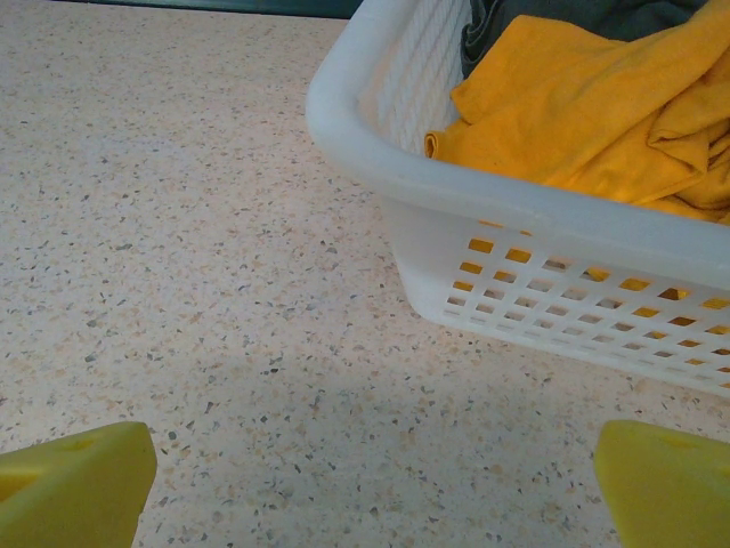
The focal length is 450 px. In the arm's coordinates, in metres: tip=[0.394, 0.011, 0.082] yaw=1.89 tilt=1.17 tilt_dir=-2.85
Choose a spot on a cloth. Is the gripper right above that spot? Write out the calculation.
Cloth: at (617, 19)
Going straight down, the gripper lands at: (358, 523)
Offset right in the picture ≈ 0.133 m
Offset up in the picture ≈ 0.227 m
Picture right, in the arm's axes = (cos(yaw), sin(yaw)) = (cos(1.89), sin(1.89)) = (-0.314, 0.949)
Picture up, in the arm's axes = (-sin(yaw), cos(yaw)) = (-0.949, -0.314)
Move = offset right × picture right + offset up × picture up = 0.133 × (-0.314, 0.949) + 0.227 × (-0.949, -0.314) = (-0.257, 0.055) m
Goal = tip + move = (0.394, 0.011) + (-0.257, 0.055) = (0.137, 0.066) m
Length of the move = √((-0.257)² + 0.055²) = 0.263 m
Lined up (within 0.02 m)? 0.263 ≥ 0.02, so no
